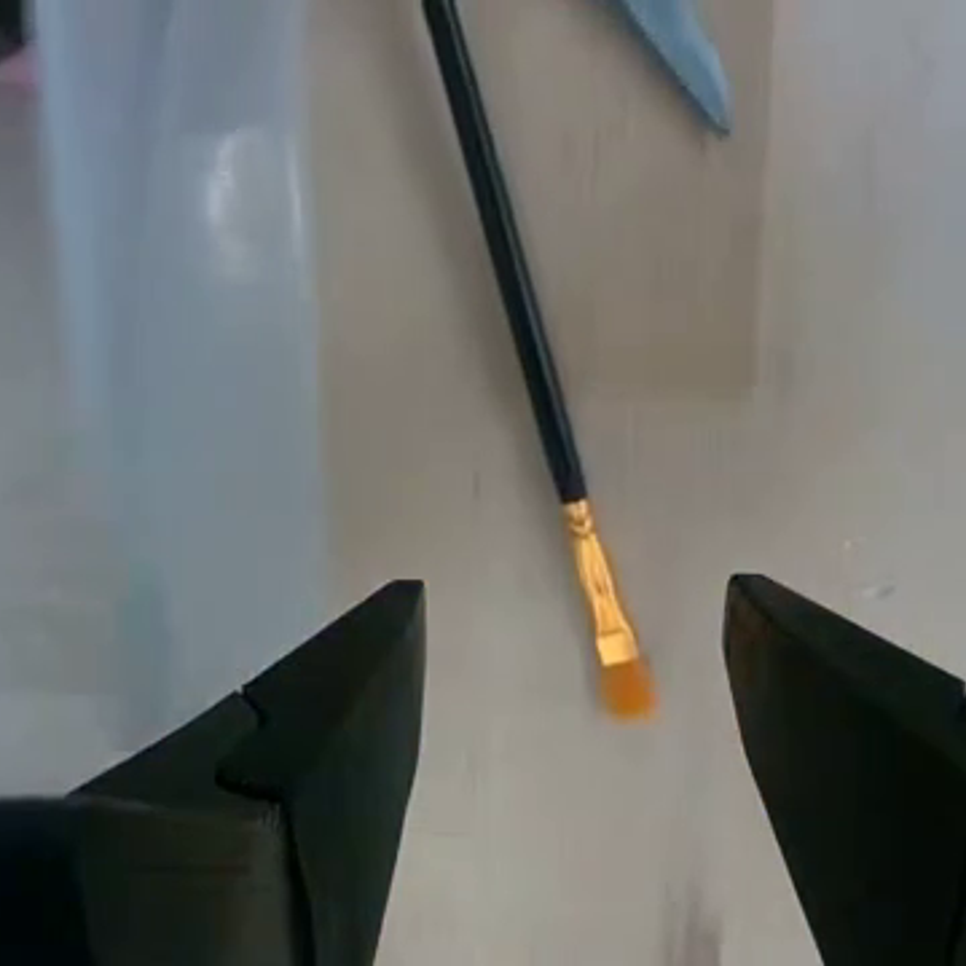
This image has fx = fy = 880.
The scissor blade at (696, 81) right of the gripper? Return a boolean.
true
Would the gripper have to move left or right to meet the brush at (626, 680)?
right
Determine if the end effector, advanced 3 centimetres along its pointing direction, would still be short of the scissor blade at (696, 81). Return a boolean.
true
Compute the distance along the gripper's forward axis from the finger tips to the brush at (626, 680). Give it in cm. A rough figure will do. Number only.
4
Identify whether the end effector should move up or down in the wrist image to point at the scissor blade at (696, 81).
up
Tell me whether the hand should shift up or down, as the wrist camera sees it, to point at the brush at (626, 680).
down
